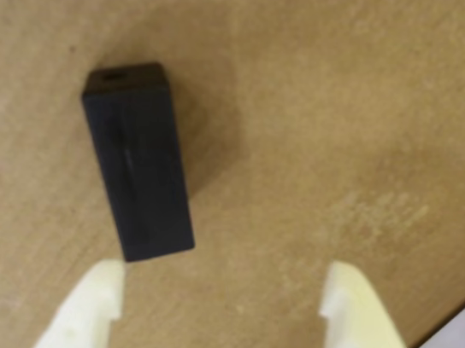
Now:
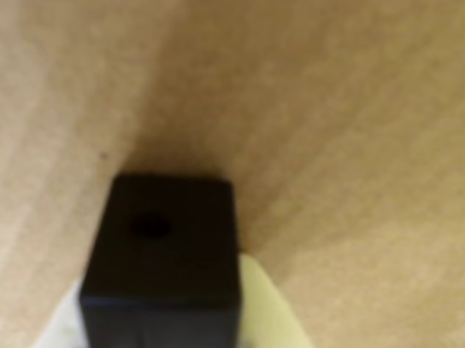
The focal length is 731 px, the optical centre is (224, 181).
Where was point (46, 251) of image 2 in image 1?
[24, 123]
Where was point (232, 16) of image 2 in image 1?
out of view
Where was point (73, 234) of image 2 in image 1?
[45, 110]
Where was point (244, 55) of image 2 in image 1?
out of view
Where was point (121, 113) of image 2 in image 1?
[86, 18]
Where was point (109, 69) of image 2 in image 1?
out of view
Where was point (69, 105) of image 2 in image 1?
[55, 9]
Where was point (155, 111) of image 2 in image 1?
[107, 19]
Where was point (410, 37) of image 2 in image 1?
out of view
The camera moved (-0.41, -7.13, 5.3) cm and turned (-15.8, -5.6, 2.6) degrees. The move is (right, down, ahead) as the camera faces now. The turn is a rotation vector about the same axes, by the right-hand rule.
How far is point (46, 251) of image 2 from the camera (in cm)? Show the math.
Match in image 1: (24, 123)
Lens distortion: small
With the camera's turn undone = (24, 123) rotated by (15.8, 5.6, -2.6) degrees = (83, -78)
Disparity in y = -78 - 251 = -329 px
Pixels from centre = -78 - 181 = -259 px
Depth = (focal length · move down - pixels from centre · move ahead) / disparity = (731 · (-7.13) - (-259) · 5.3) / (-329) = (-5212.03 - (-1372.7)) / (-329) = -3839.33 / (-329) = 11.7 cm
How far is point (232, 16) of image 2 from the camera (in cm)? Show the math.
Match in image 1: out of view, so can't triangulate
Depth ≈ 9.2 cm
